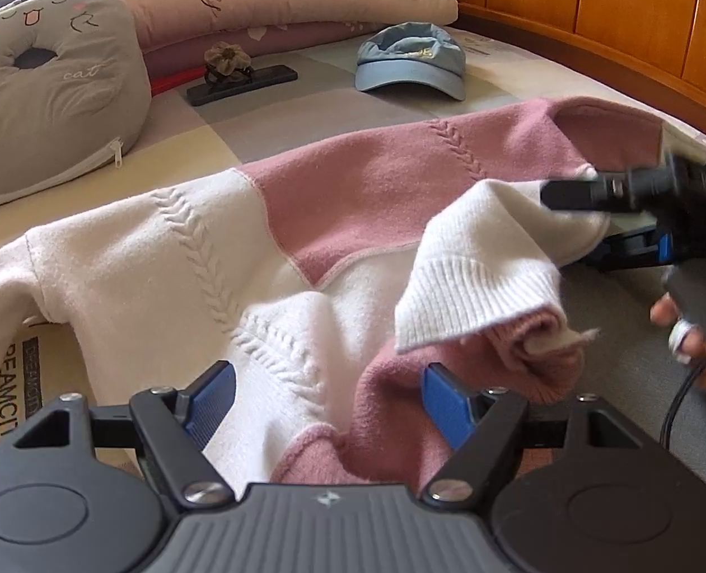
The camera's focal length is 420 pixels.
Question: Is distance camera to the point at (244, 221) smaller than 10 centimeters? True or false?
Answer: False.

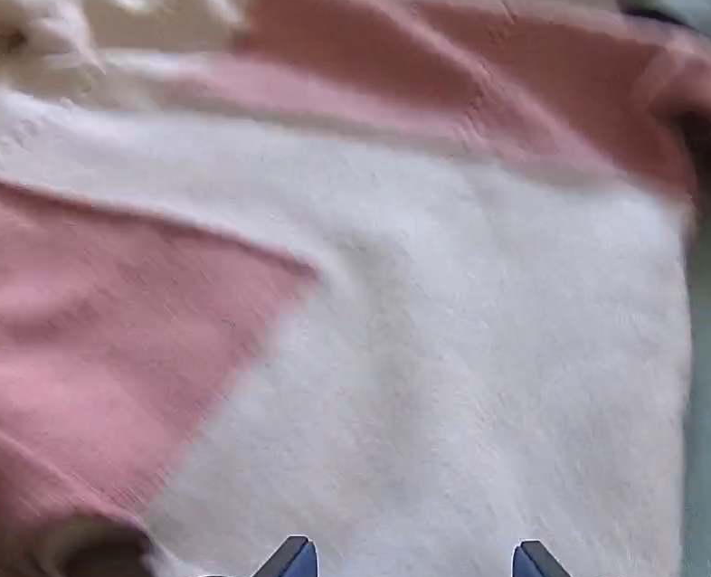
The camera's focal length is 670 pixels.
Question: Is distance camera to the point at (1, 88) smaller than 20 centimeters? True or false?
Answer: False.

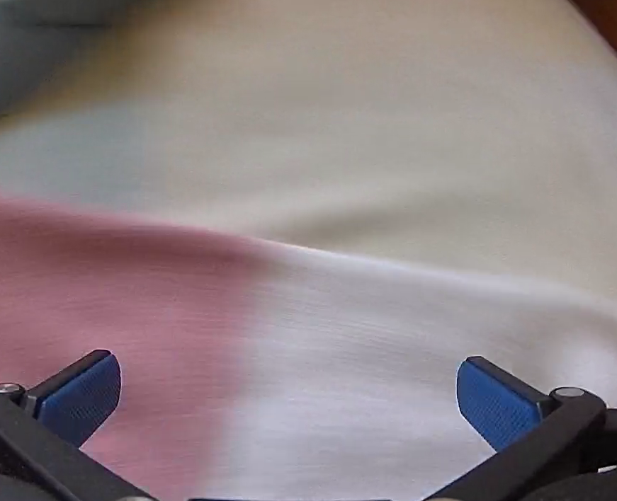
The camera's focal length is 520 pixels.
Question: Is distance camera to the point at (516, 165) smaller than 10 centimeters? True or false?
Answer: False.

